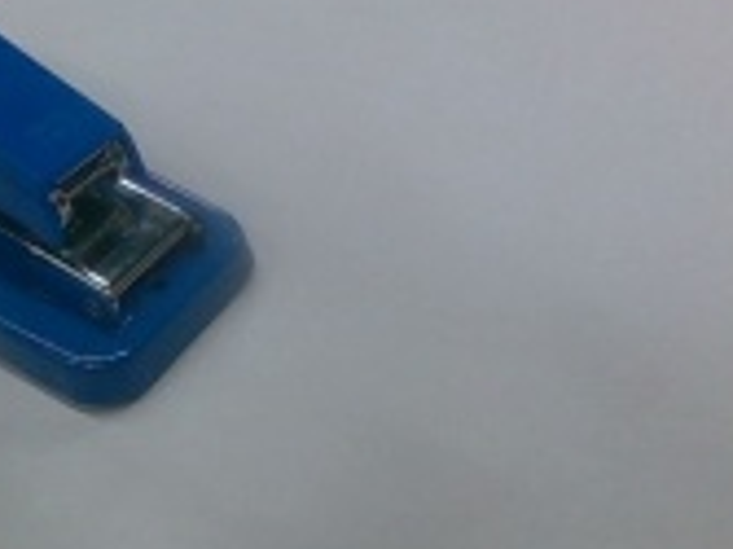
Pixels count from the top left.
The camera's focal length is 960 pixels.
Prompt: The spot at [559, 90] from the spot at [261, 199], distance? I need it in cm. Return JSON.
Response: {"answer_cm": 8.2}

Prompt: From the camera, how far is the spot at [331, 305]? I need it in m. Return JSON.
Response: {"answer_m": 0.192}

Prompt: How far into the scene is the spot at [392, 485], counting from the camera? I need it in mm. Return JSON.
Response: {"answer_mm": 165}

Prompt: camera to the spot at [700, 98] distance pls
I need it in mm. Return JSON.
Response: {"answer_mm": 241}

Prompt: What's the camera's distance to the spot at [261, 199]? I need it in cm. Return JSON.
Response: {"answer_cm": 21.2}

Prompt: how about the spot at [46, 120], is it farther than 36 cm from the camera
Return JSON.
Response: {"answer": false}

